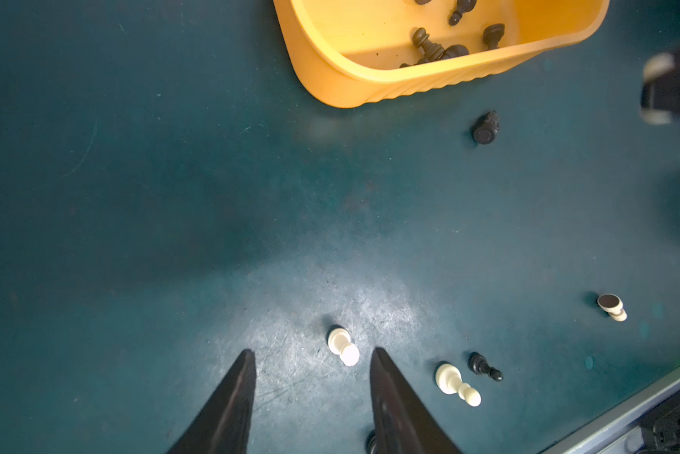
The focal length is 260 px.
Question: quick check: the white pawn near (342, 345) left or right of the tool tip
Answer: Right.

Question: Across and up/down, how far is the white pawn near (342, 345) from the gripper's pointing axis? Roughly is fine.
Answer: Right: 2cm / down: 7cm.

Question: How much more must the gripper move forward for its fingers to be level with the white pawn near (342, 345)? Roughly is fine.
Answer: About 7cm.

